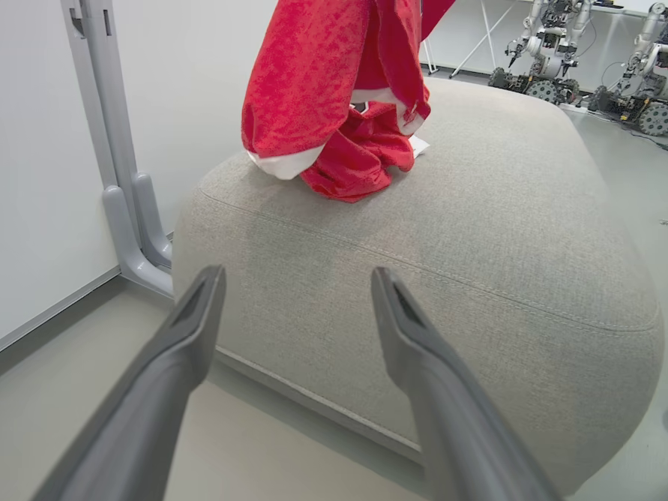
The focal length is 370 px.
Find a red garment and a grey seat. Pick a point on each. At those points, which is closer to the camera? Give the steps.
Red garment: at (332, 75), depth ≈ 26.5 cm
Grey seat: at (482, 225), depth ≈ 37.8 cm
Compare the depths: 26.5 < 37.8
Answer: red garment
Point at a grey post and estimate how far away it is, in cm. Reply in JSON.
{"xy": [122, 187], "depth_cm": 67.4}
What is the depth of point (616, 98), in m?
2.635
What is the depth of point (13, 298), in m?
0.550
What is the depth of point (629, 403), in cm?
31.3
